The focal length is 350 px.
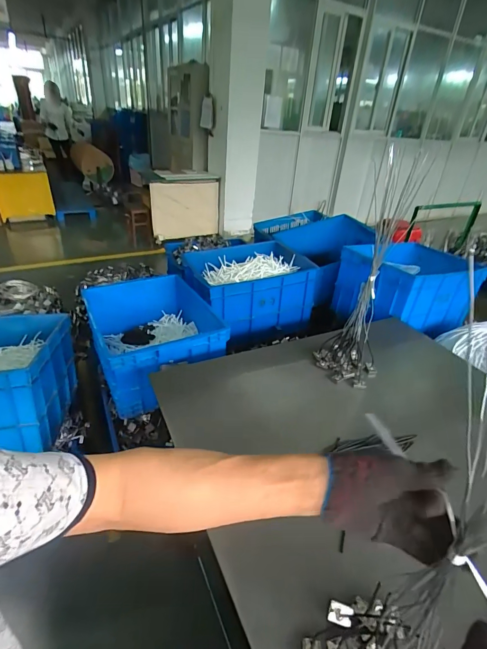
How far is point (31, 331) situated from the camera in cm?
136.6

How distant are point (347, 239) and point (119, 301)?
4.215ft

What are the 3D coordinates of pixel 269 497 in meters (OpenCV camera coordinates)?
(0.028, 0.186, 0.371)

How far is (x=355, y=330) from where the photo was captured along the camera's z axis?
948 mm

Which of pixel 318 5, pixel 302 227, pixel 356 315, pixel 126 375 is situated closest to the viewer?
pixel 356 315

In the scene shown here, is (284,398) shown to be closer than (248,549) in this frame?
No

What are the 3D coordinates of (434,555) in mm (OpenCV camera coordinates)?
(198, 240, 358)

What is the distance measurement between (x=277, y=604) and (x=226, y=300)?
1053 millimetres

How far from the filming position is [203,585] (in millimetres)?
566

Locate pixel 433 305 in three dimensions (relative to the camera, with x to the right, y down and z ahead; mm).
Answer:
(721, -71, 1312)

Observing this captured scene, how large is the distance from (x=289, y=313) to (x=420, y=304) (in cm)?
52.5

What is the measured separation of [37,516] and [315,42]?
7.903 ft

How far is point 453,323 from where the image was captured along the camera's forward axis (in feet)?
4.474

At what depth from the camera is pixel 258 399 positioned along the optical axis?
98.3 centimetres

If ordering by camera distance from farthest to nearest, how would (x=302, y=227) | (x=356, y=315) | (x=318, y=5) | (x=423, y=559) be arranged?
1. (x=302, y=227)
2. (x=318, y=5)
3. (x=356, y=315)
4. (x=423, y=559)

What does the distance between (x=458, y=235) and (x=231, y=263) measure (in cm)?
167.4

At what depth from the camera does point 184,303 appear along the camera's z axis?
4.950ft

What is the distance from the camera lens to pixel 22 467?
0.951 ft

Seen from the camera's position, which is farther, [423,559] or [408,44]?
[408,44]

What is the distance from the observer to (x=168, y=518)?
374mm

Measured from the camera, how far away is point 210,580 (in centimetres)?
57.0

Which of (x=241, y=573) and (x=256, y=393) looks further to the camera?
(x=256, y=393)

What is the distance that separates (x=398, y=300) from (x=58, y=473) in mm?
1273
